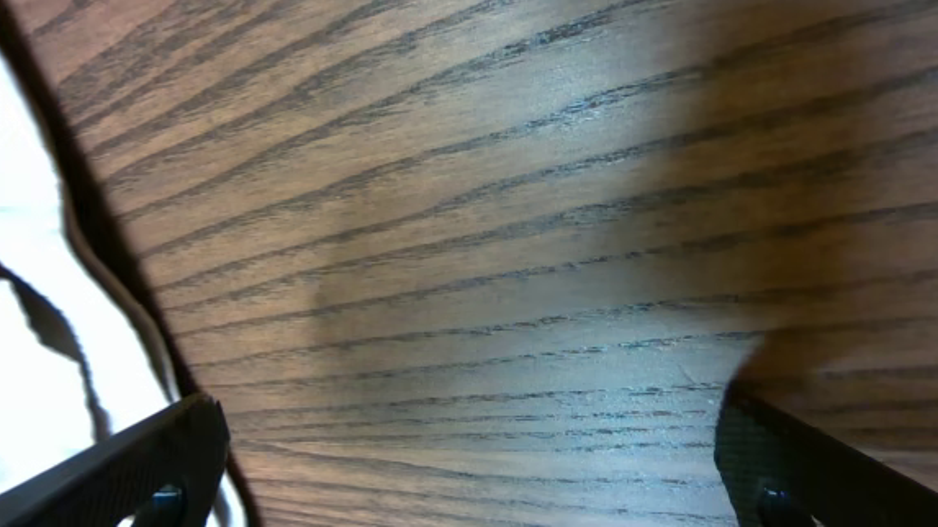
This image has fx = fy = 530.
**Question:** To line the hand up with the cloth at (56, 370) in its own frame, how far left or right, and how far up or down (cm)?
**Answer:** left by 12.7, down by 3.5

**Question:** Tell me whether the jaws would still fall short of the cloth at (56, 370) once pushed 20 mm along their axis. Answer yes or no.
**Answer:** Yes

